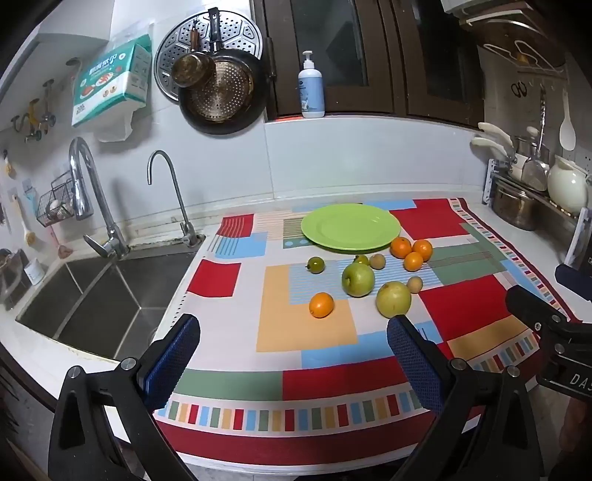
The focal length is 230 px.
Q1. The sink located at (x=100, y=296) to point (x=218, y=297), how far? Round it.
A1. About 40 centimetres

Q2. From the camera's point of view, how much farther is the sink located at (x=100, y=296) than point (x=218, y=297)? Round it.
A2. About 8 centimetres

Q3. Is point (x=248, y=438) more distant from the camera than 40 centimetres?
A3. Nope

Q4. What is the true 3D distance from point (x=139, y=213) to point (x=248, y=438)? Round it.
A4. About 69 centimetres

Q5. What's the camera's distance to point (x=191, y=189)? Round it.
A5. About 57 centimetres

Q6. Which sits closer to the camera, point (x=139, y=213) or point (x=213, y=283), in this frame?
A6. Point (x=213, y=283)

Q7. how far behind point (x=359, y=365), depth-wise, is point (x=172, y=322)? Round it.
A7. About 7 centimetres

